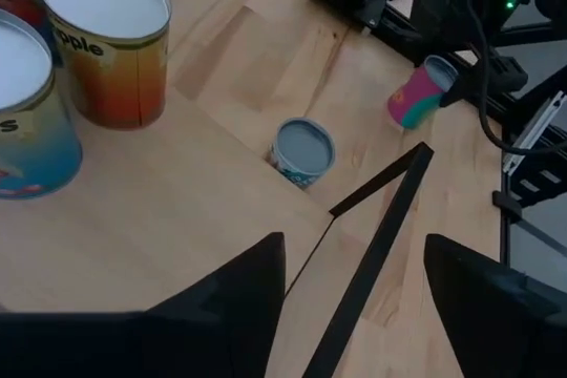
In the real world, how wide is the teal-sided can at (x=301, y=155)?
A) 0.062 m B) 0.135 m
A) 0.062 m
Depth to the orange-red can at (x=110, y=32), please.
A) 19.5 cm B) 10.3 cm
A) 19.5 cm
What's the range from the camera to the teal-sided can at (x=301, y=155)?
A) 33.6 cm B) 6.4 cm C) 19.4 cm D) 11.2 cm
A) 33.6 cm
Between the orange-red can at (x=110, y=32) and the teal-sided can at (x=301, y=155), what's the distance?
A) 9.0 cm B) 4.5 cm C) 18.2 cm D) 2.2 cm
C) 18.2 cm
